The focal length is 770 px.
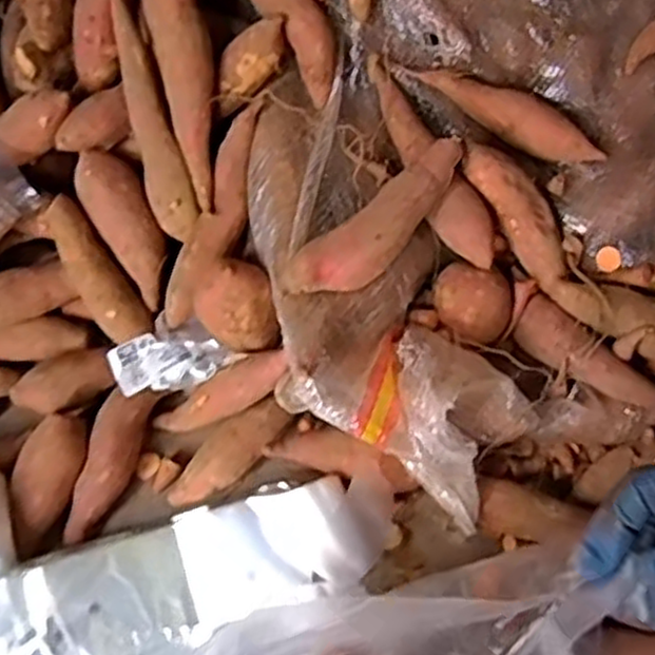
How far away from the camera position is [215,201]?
18.97 inches

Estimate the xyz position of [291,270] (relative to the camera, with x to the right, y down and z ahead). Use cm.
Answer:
(-1.8, -3.5, 43.3)

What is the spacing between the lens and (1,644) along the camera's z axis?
45.2 centimetres

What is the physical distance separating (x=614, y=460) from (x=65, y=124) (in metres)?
0.393

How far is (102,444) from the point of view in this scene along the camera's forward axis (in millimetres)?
490

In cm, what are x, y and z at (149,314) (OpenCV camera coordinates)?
(-11.1, -1.2, 50.5)

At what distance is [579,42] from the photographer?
1.587 ft

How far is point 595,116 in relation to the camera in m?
0.485

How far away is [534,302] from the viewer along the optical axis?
464 millimetres

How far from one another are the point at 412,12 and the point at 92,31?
0.669ft

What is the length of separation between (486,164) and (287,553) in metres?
0.259

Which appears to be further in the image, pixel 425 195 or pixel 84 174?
pixel 84 174

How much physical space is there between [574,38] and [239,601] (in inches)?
16.14

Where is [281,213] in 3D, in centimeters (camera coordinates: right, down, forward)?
(-2.6, -7.1, 45.8)

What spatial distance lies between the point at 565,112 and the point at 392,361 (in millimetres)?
208

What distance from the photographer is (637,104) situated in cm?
48.6

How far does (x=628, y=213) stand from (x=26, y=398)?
38.8cm

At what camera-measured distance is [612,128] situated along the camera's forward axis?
1.589 ft

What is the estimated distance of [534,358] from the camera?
469mm
